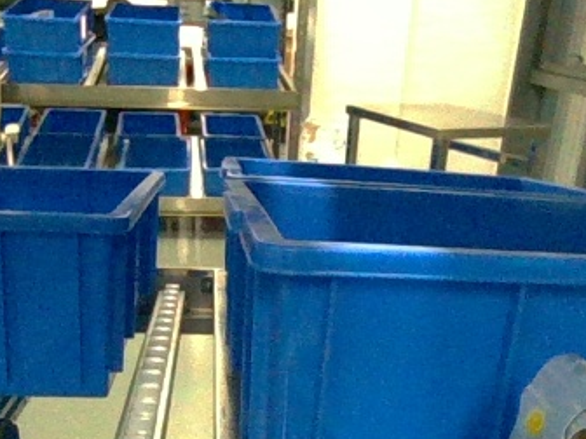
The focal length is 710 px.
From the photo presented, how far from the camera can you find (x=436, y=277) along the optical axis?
35.8cm

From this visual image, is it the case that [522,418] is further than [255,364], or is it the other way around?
[255,364]

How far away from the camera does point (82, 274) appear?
1.957 feet

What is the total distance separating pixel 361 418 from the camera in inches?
14.99

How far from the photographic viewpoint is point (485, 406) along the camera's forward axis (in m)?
0.388

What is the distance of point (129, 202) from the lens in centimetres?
69.4

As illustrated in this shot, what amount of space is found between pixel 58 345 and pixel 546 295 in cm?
42.0

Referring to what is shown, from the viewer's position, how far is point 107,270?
60.2 cm

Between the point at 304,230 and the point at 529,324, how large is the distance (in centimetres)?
34.7

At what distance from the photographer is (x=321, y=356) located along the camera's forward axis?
1.210ft

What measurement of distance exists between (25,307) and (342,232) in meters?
0.312

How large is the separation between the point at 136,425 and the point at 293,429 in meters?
0.253

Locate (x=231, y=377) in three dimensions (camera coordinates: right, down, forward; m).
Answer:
(-0.056, 0.142, 0.619)

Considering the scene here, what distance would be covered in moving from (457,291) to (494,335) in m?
0.034

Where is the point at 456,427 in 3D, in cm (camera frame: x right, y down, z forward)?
(9.1, 11.7, 38.8)

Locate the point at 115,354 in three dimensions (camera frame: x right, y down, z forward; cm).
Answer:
(-16.8, 12.8, 64.9)

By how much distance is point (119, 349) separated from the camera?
2.143 feet

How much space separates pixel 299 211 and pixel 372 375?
33.6 centimetres

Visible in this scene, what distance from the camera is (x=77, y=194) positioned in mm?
993

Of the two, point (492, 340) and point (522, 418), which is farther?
point (492, 340)
